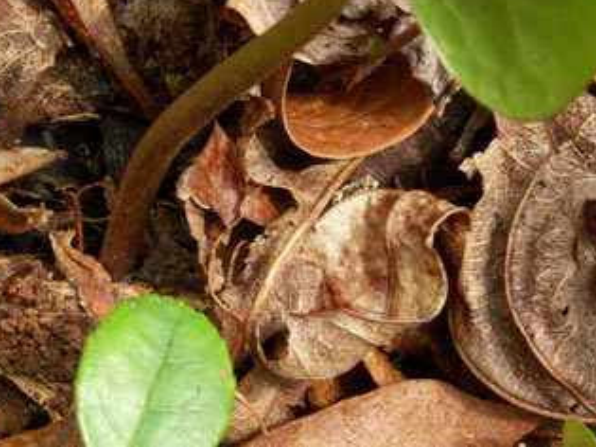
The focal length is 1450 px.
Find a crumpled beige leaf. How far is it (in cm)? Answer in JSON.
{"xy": [356, 283], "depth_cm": 15.2}
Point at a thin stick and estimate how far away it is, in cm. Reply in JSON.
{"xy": [288, 252], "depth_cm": 15.3}
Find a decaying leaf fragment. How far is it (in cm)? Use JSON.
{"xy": [487, 271], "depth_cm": 15.3}
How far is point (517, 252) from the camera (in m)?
0.153
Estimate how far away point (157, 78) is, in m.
0.166
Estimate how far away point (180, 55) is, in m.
0.165
